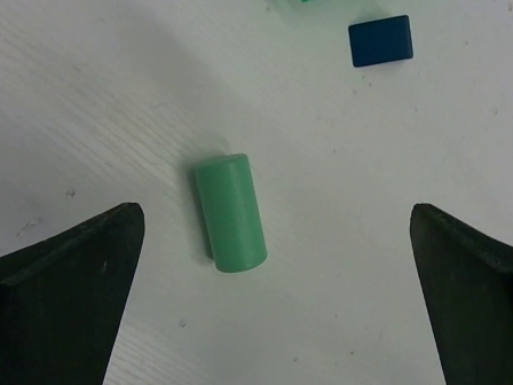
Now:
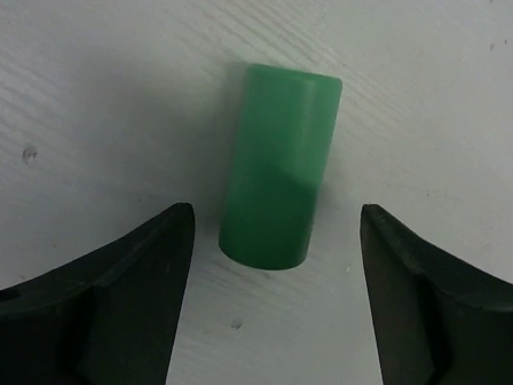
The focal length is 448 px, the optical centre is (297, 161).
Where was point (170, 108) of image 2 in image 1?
[158, 171]
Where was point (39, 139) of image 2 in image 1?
[80, 183]
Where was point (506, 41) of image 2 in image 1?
[342, 149]
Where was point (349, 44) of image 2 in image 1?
[259, 143]
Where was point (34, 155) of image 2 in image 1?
[75, 193]
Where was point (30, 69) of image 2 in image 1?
[83, 142]
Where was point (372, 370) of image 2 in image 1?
[270, 364]
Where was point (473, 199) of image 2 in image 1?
[329, 242]
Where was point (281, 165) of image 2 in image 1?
[228, 202]
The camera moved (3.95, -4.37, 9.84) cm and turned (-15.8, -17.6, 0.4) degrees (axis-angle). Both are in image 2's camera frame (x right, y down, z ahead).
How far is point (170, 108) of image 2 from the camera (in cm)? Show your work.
Same point in image 1: (158, 171)
Lens distortion: small
Corrected for the turn = (158, 171) rotated by (15.8, 17.6, -0.4) degrees = (298, 47)
Parallax in x = 298 - 170 = 128 px
Pixels from centre = 298 - 297 = 1 px
Depth = (focal length * move right - pixels from centre * move ahead) / parallax = (448 * 3.95 - 1 * 9.84) / 128 = (1769.6 - 9.84) / 128 = 1759.76 / 128 = 13.7 cm
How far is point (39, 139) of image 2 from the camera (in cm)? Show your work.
Same point in image 1: (80, 183)
Lens distortion: small
Corrected for the turn = (80, 183) rotated by (15.8, 17.6, -0.4) degrees = (229, 61)
Parallax in x = 229 - 39 = 190 px
Pixels from centre = 229 - 297 = -68 px
Depth = (focal length * move right - pixels from centre * move ahead) / parallax = (448 * 3.95 - (-68) * 9.84) / 190 = (1769.6 - (-669.12)) / 190 = 2438.72 / 190 = 12.8 cm
